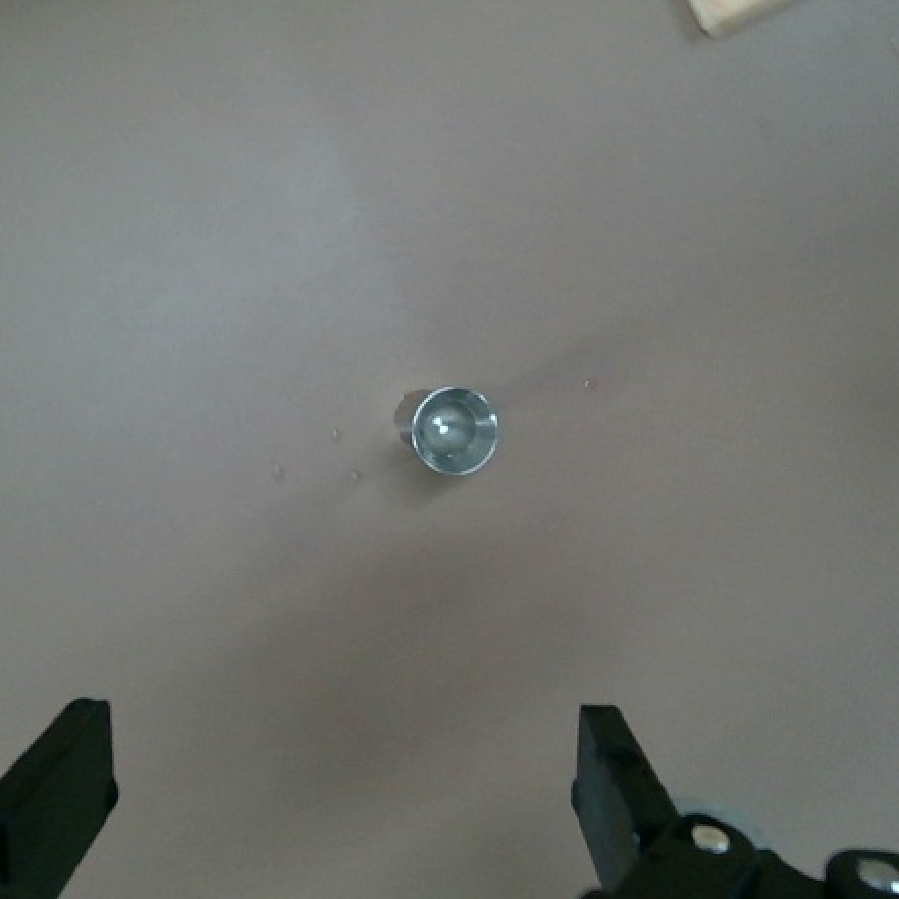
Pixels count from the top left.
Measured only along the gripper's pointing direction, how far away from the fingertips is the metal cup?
About 384 millimetres.
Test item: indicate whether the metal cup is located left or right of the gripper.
Right.
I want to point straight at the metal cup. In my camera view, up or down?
Up.
